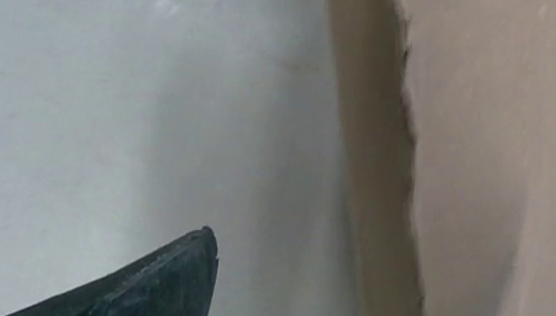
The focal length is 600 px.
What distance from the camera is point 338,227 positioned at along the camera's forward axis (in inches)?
13.28

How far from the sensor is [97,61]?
0.999 feet

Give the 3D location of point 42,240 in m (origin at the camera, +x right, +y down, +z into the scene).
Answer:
(-0.105, 0.036, 0.303)

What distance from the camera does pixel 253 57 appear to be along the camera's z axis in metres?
0.322

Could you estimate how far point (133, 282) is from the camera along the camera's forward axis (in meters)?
0.106

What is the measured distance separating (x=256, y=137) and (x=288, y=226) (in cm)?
5.0

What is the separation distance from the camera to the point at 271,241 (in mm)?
329

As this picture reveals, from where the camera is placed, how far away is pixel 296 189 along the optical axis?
1.085 ft

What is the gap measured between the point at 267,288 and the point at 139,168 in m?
0.090

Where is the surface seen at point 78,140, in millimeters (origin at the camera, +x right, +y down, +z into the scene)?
(-91, -9, 304)

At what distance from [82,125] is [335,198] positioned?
0.432ft

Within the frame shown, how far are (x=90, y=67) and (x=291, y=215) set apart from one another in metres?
0.123

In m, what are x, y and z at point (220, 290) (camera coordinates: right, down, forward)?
(-0.027, 0.067, 0.323)

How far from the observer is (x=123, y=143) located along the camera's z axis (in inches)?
12.17

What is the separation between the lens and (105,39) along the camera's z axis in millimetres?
304

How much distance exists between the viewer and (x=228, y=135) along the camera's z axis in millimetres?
321

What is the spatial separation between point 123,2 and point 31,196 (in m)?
0.099

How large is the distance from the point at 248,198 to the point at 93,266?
78 mm
